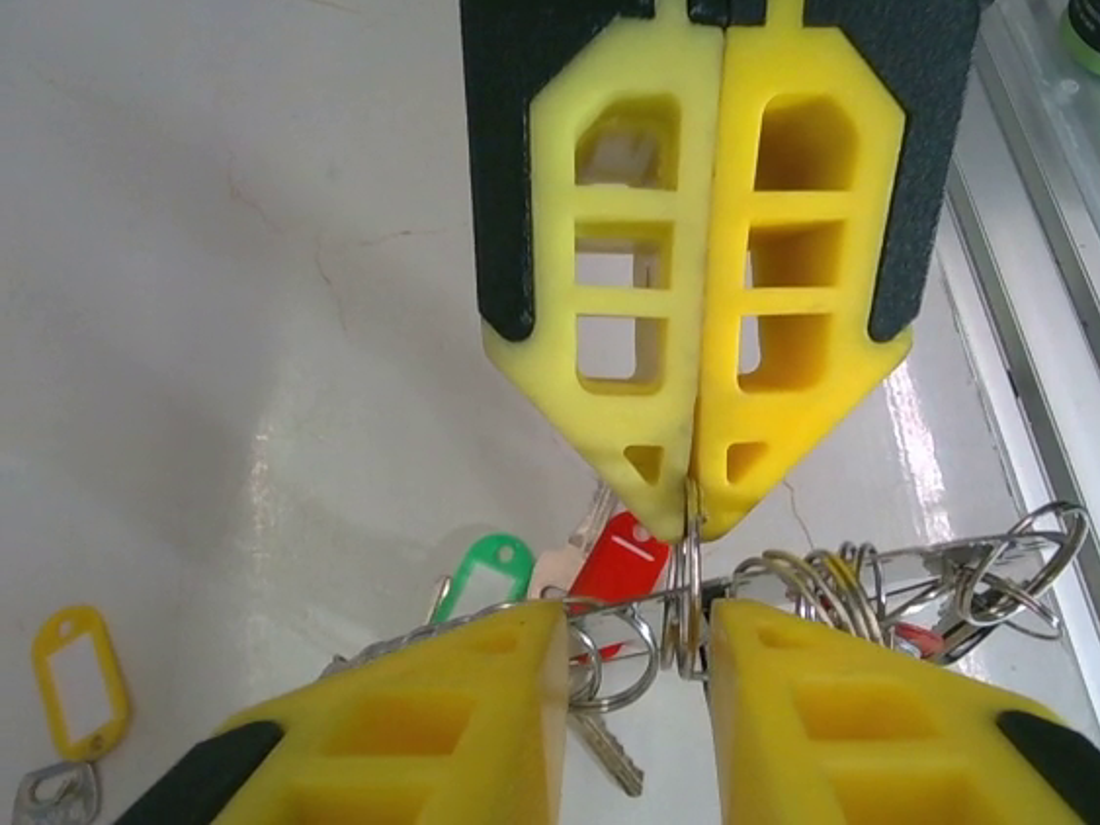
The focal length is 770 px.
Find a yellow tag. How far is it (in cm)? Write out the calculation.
Pixel: (71, 650)
Opposite edges: (61, 611), (99, 755)
Span in pixels = sqrt((99 - 61)^2 + (755 - 611)^2) = 149 px
Real span ≈ 4.7 cm
Distance from the camera = focal length * real span / span in pixels = 770 * 4.7 / 149 = 24.3 cm
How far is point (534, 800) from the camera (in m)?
0.070
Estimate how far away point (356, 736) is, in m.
0.067
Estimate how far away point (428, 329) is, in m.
0.278
